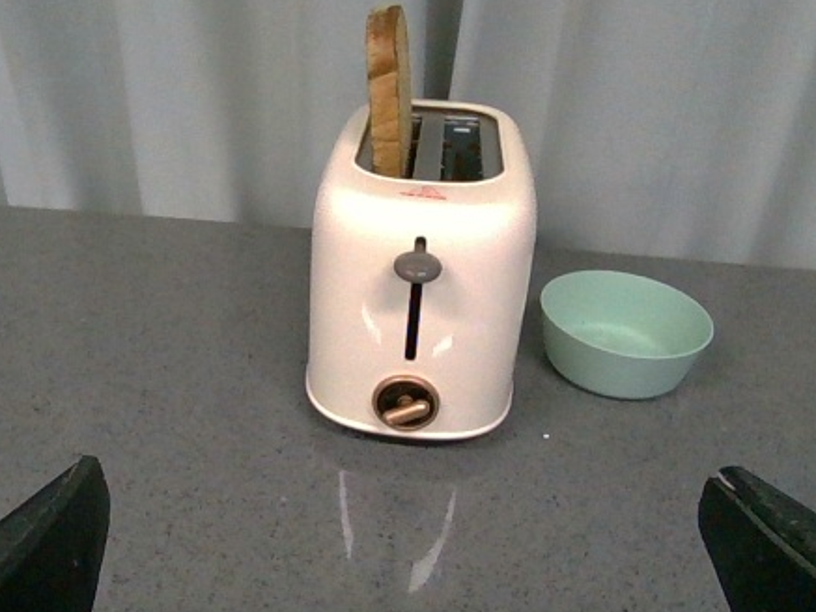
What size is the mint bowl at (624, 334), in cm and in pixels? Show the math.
True span: about 11.6 cm
Edges: (544, 334), (712, 334)
Span in the image = 712 - 544 = 168 px
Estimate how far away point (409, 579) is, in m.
0.384
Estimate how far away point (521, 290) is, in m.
0.419
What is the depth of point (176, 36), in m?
0.675
